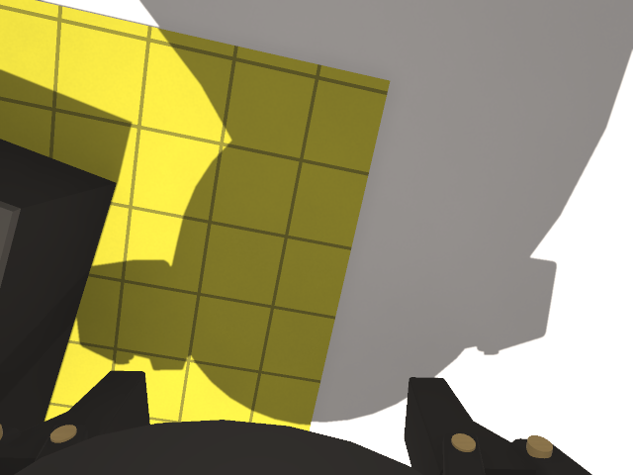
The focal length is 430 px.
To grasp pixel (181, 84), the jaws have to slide left.
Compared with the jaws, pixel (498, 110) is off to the right.
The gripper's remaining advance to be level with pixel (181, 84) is 1 in.
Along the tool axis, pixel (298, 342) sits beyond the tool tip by 1 in.
